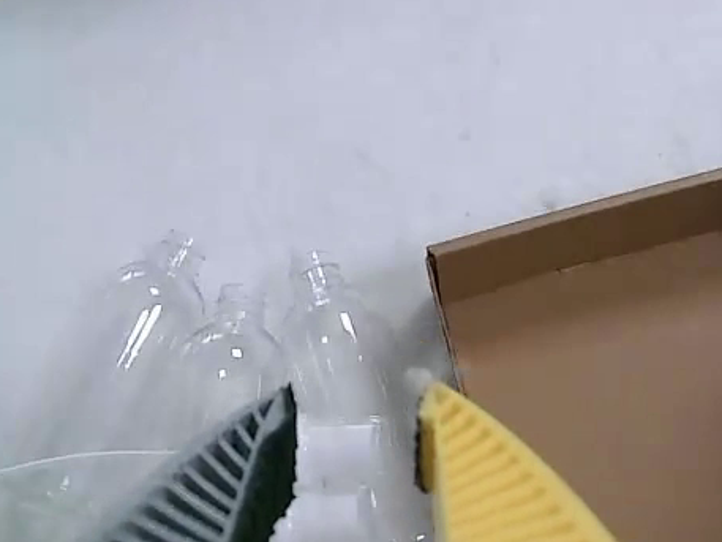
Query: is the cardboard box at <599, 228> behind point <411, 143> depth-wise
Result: no
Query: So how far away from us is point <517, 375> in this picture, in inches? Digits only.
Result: 10.8
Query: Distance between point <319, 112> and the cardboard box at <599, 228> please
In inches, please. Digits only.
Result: 5.8
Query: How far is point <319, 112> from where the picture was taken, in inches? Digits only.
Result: 13.1
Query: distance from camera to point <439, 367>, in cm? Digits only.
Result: 28.3
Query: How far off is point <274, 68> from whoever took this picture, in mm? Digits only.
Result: 346
